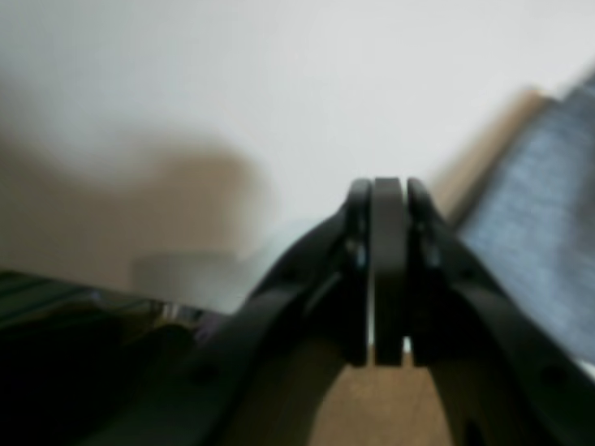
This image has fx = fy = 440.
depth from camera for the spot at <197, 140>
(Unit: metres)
0.20 m
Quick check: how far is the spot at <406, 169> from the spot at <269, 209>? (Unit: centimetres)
6 cm
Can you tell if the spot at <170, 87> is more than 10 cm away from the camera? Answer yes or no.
Yes
